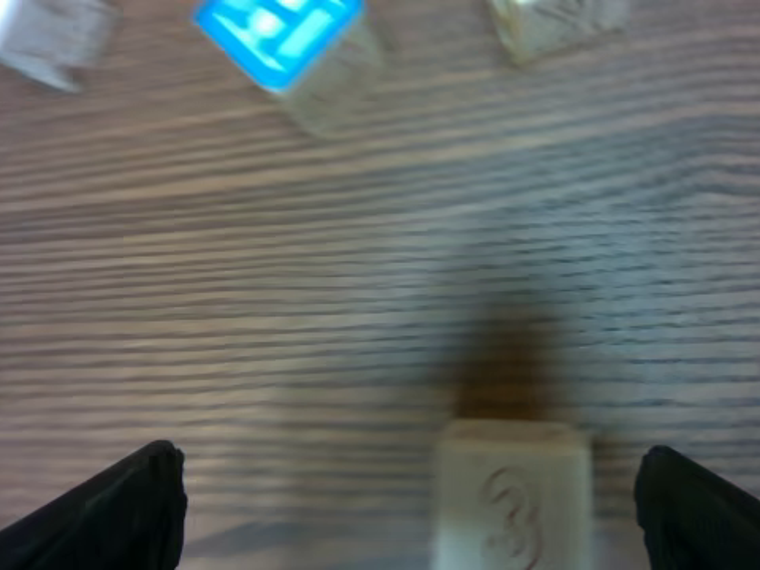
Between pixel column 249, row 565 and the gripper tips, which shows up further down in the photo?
Pixel column 249, row 565.
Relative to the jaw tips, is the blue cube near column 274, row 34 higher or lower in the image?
Higher.
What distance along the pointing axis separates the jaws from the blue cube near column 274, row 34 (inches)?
2.3 in.
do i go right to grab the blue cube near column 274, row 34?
No.
